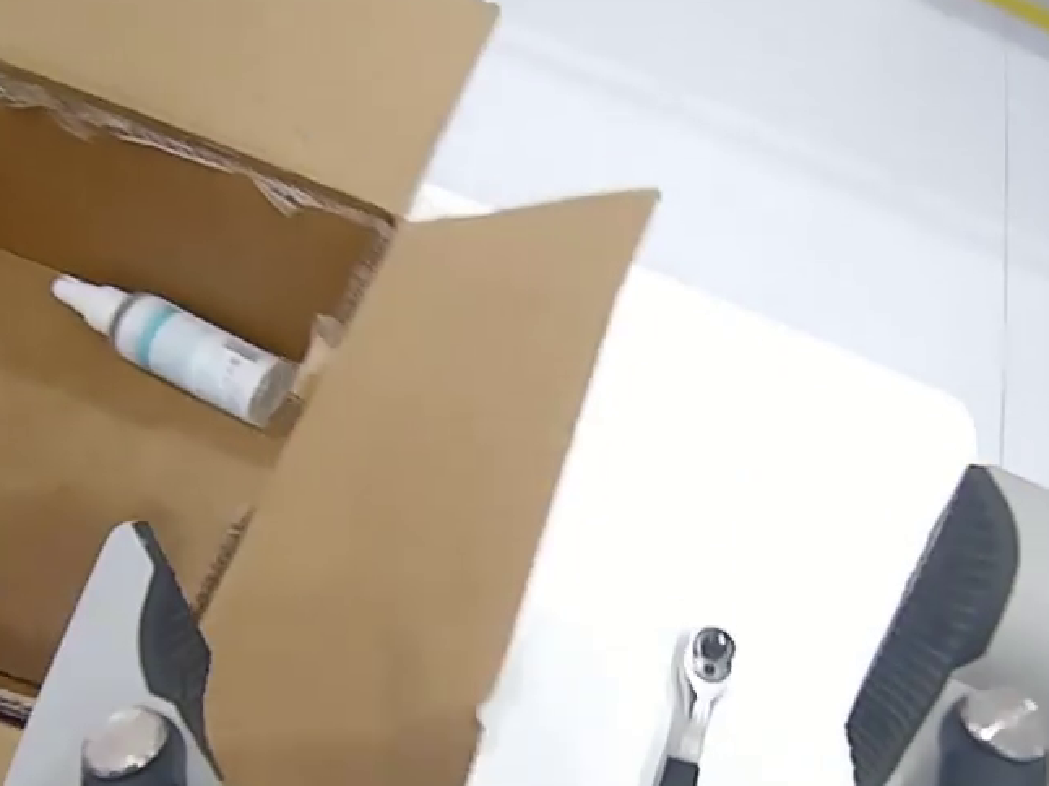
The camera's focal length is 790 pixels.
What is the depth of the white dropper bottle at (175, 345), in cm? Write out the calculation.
Real size ≈ 14.2 cm
Edges: (52, 284), (283, 399)
Size in the image = sqrt((283 - 52)^2 + (399 - 284)^2) = 258 px
Distance from the camera = focal length * real size / size in the image = 790 * 14.2 / 258 = 43.5 cm
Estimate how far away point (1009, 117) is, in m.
1.802
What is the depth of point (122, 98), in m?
0.326
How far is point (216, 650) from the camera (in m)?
0.248
